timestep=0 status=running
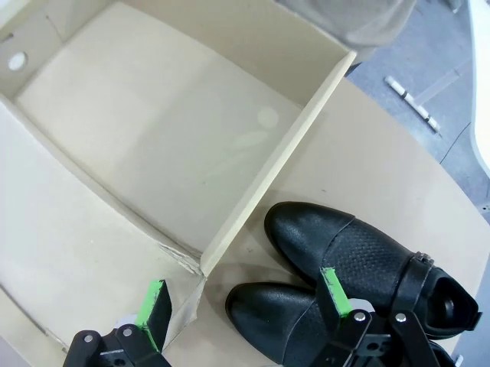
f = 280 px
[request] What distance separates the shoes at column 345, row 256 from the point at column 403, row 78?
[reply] About 1.737 m.
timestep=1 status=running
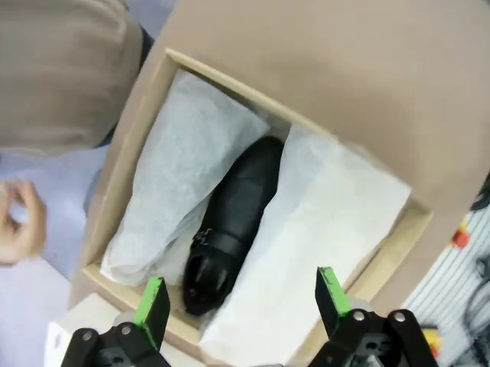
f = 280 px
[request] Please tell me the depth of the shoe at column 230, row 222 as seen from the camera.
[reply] About 0.358 m.
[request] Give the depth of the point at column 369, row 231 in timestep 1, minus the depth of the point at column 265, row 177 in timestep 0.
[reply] 0.175 m.
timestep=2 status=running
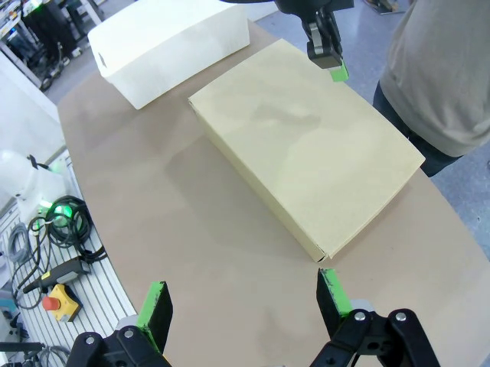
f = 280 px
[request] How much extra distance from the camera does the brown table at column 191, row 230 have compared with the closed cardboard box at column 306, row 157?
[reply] About 0.120 m.
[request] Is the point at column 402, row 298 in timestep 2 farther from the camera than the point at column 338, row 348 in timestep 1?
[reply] Yep.
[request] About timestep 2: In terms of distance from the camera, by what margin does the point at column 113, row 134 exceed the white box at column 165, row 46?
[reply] About 0.109 m.
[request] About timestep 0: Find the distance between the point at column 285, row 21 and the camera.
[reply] About 0.213 m.
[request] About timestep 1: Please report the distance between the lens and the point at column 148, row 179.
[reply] About 0.346 m.
